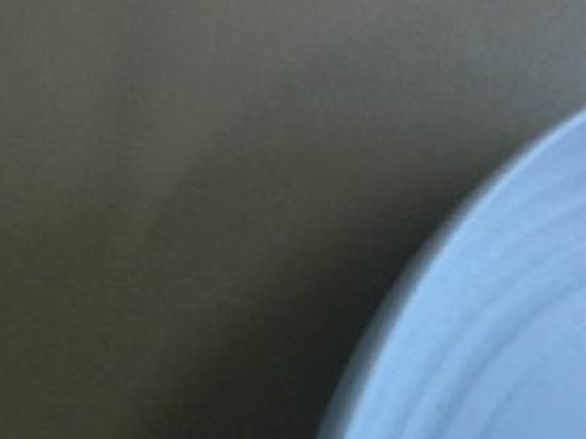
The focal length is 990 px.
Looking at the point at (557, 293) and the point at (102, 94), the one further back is the point at (557, 293).
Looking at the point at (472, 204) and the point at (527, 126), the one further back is the point at (527, 126).
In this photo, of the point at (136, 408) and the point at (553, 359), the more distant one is the point at (553, 359).
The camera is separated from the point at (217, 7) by 7.3 inches.
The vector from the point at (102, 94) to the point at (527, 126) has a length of 3.6 inches.
